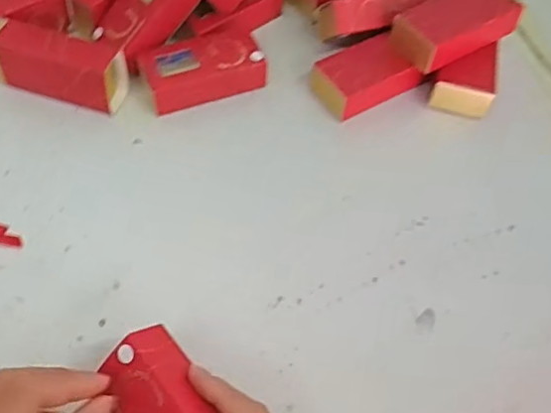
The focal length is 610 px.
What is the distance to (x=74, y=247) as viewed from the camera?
0.452 meters

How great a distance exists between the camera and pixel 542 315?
453 mm

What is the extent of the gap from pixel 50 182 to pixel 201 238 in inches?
5.25

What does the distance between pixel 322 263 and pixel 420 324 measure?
8.3 cm

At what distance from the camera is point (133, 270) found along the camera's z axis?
1.458 feet

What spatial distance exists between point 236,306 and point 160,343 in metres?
0.098

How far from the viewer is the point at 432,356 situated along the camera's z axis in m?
0.429

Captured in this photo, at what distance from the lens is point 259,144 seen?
1.723ft

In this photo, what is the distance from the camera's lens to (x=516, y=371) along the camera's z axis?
42.8 centimetres

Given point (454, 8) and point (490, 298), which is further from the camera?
point (454, 8)

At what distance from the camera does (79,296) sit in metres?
0.430

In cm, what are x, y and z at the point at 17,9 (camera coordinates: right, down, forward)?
(-23.1, -17.6, 53.5)

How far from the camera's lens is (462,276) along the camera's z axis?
467 millimetres

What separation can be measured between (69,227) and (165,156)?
3.97 inches

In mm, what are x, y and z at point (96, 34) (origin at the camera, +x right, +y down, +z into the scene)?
(-162, -156, 545)

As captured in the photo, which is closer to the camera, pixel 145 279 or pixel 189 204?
pixel 145 279

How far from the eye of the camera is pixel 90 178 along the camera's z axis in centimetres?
48.7

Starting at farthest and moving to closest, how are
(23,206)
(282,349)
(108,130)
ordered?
(108,130), (23,206), (282,349)

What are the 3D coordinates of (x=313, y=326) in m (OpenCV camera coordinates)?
(0.027, 0.085, 0.432)

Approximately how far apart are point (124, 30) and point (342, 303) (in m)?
0.302

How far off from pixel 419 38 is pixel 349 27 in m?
0.072

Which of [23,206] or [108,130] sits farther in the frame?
[108,130]

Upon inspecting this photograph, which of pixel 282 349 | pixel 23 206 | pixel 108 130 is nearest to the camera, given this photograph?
pixel 282 349
